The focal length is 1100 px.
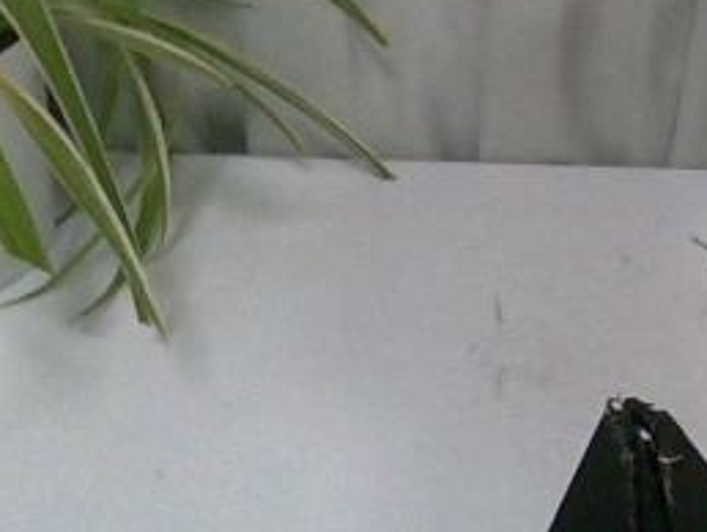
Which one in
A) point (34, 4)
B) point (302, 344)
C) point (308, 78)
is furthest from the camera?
point (308, 78)

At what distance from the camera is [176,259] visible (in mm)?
612

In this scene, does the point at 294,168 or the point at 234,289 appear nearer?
the point at 234,289

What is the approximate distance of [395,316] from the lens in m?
0.565

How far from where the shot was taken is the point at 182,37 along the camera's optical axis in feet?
1.973

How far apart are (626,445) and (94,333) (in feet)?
1.640

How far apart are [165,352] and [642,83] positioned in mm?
306

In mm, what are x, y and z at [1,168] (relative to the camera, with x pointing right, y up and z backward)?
(-140, 40, -464)

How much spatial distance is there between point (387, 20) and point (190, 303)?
0.628 ft

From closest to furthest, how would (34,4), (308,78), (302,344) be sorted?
(34,4), (302,344), (308,78)

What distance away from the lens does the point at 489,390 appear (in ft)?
1.701

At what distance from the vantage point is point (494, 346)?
0.542m

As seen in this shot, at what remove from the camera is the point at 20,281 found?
1.970 ft

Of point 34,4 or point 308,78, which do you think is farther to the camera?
point 308,78

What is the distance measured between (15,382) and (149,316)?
0.080 m

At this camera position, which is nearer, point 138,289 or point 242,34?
point 138,289

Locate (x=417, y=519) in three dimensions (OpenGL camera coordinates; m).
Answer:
(0.028, -0.104, -0.461)

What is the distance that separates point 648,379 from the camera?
1.698ft

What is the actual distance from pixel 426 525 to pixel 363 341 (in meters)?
0.119

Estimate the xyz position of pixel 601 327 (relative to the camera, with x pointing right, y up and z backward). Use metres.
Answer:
(0.126, -0.031, -0.548)

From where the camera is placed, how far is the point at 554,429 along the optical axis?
49.6 cm

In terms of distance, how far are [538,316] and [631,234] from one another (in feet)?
0.304

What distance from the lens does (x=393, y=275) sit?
592 mm
